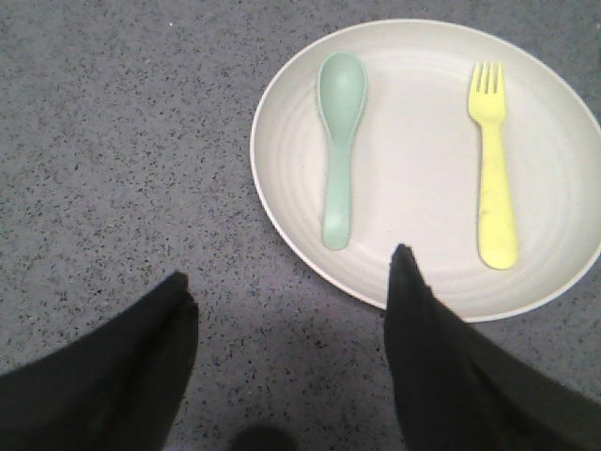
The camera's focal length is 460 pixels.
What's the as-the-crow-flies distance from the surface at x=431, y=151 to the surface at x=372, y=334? 137 millimetres.
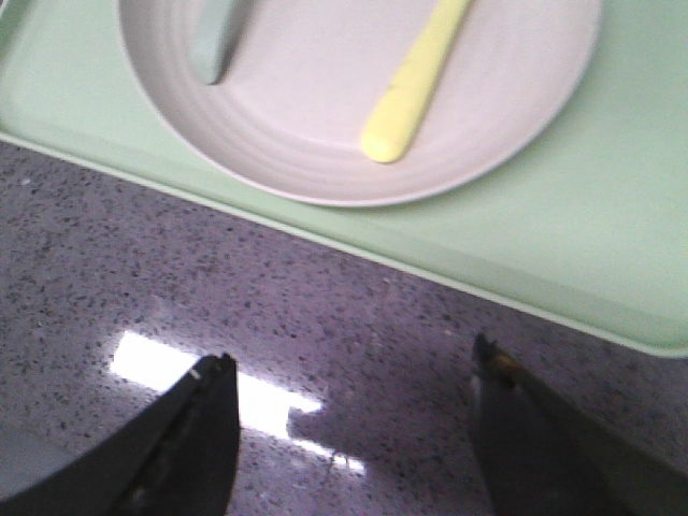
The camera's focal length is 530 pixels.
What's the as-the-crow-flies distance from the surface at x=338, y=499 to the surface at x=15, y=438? 151 millimetres.
